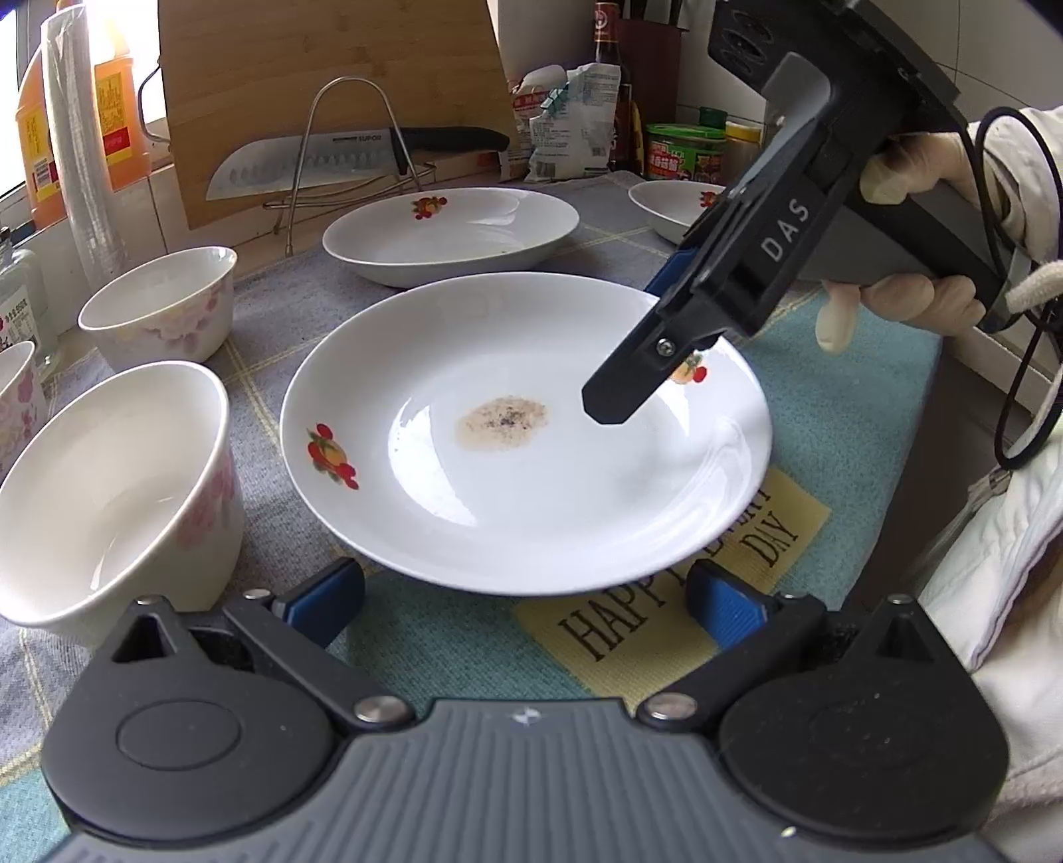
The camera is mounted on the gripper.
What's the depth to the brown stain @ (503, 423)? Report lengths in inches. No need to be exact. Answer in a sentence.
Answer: The distance between the lens and the brown stain @ (503, 423) is 8 inches.
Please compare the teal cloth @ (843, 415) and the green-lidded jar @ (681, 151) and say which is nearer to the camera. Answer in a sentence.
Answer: Of the teal cloth @ (843, 415) and the green-lidded jar @ (681, 151), the camera is closer to the teal cloth.
